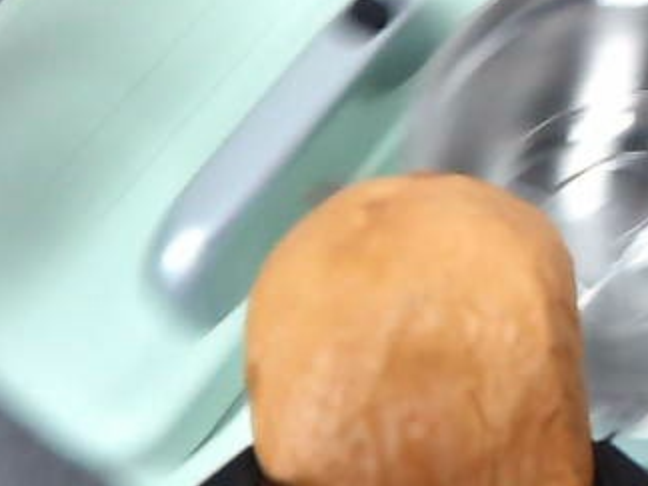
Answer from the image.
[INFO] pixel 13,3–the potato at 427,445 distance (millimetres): 343
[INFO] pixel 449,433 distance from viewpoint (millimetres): 106
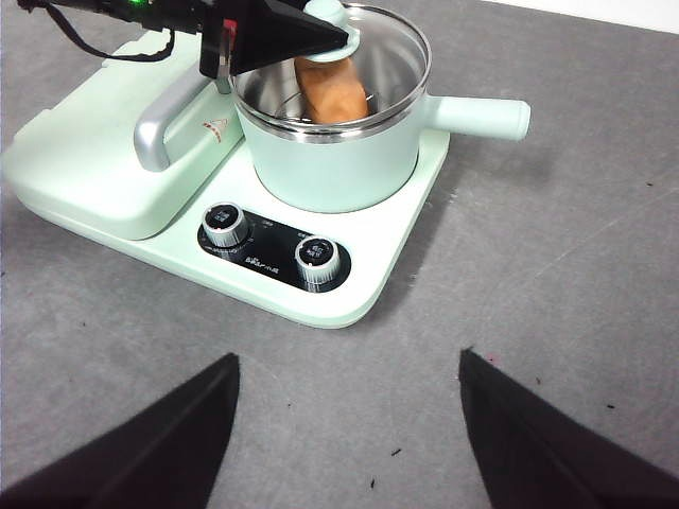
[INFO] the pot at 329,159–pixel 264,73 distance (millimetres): 110
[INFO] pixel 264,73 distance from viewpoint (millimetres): 403
